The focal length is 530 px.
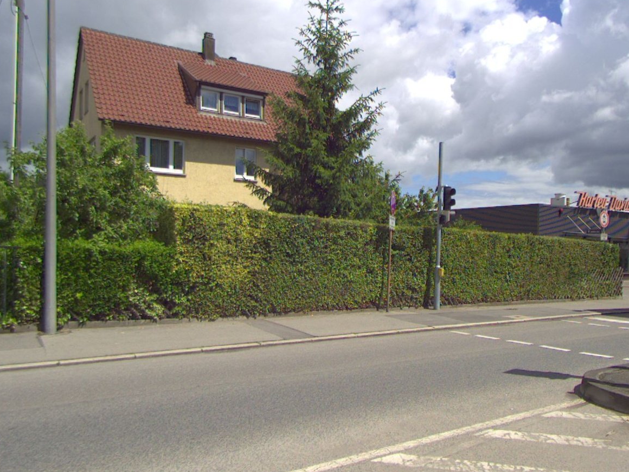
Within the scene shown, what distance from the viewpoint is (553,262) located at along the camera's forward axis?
17225mm

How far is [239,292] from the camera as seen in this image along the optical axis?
1106 centimetres

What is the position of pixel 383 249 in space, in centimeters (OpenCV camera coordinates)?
(173, 32, 1325)

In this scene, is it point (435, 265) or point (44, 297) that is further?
point (435, 265)

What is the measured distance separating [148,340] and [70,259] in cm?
218

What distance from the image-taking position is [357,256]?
12.8 metres

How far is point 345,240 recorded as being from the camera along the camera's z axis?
41.2ft

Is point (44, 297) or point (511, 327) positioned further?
point (511, 327)

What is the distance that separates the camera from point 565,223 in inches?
1246

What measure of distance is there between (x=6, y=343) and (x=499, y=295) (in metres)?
12.8

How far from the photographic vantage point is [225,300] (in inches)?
429

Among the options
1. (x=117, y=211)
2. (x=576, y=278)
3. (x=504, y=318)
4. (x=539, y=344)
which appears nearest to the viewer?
(x=539, y=344)

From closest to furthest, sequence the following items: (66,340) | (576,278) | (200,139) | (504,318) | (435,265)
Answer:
(66,340)
(504,318)
(435,265)
(576,278)
(200,139)

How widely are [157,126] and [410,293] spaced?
46.7 ft

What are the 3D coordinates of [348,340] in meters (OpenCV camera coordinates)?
(0.58, 1.72, 9.06)

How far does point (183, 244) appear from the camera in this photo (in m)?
10.4

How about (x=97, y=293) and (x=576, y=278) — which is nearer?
(x=97, y=293)

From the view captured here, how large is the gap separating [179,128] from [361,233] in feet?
43.7

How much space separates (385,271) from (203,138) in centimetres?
1395

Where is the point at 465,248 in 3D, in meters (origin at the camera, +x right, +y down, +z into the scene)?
(4.25, 0.34, 14.89)

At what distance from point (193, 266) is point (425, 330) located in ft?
15.4

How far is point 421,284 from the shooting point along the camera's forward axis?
1398 cm

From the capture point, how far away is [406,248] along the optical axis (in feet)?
44.8
